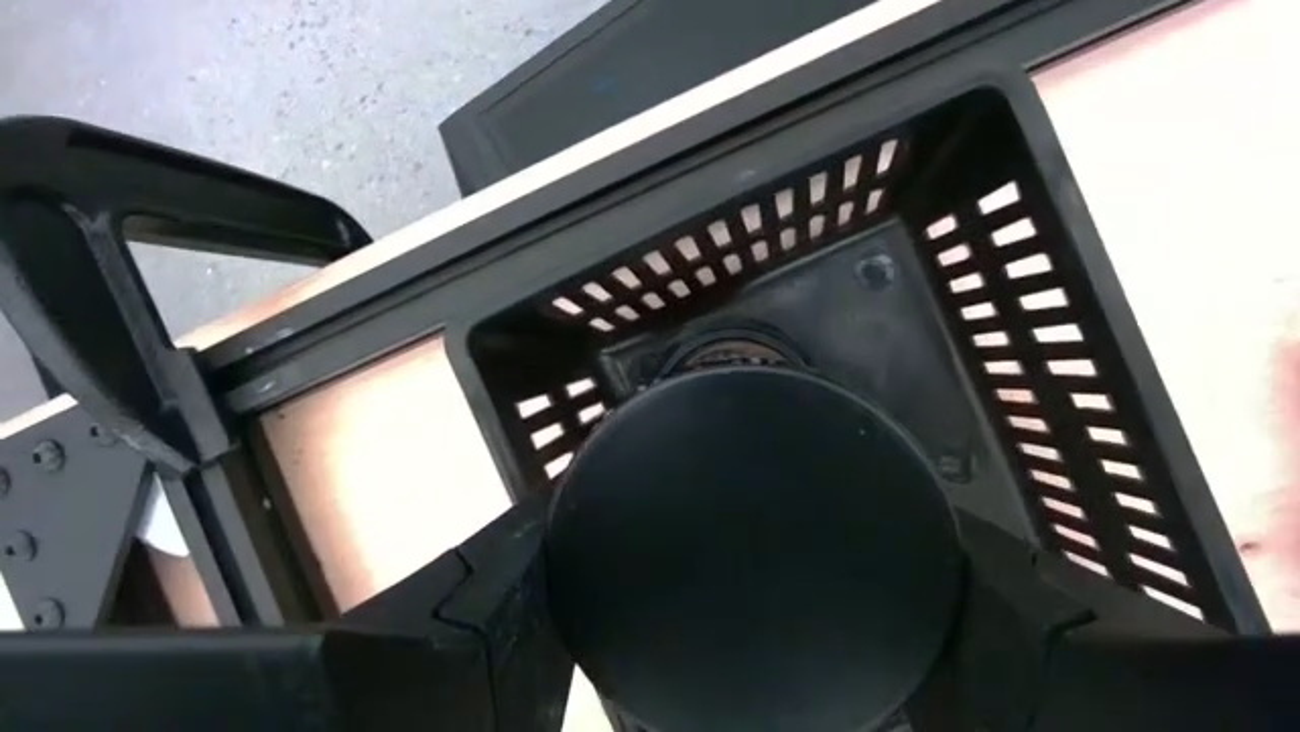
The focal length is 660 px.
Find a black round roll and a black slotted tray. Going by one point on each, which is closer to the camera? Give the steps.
Black round roll: at (752, 537), depth ≈ 7.2 cm
Black slotted tray: at (955, 287), depth ≈ 15.1 cm
Compare the depths: 7.2 < 15.1
Closer: black round roll
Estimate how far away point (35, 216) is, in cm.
16.1
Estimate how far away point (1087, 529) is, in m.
0.14
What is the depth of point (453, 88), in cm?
105.7
